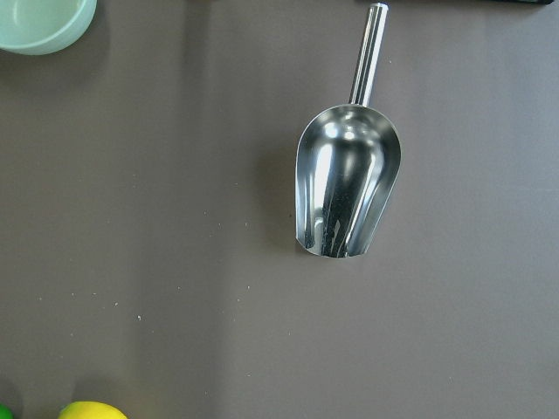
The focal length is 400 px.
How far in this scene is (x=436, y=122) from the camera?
0.41 metres

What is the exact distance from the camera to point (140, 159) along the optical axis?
41.4cm

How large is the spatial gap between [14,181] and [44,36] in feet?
0.50

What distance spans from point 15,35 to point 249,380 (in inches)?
16.41

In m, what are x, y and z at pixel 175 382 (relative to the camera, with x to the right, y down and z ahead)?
(-0.104, 0.173, 0.400)

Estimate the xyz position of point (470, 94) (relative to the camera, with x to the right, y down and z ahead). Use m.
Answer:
(0.195, -0.117, 0.414)

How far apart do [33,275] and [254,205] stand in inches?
9.22

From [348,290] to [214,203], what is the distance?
0.528 feet

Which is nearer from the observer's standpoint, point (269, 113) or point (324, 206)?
point (324, 206)

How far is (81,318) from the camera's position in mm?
404

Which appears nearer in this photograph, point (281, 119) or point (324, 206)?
point (324, 206)

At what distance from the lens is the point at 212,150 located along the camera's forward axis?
1.359 ft

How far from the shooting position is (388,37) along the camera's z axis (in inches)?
16.51

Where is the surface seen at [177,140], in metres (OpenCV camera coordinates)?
(-0.106, -0.070, 0.415)

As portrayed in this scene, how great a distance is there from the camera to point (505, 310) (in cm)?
40.1

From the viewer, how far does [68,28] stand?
14.48 inches

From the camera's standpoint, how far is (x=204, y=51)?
42.1 centimetres

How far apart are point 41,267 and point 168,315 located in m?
0.14

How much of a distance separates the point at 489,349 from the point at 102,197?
417 millimetres

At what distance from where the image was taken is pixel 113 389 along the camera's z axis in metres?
0.40
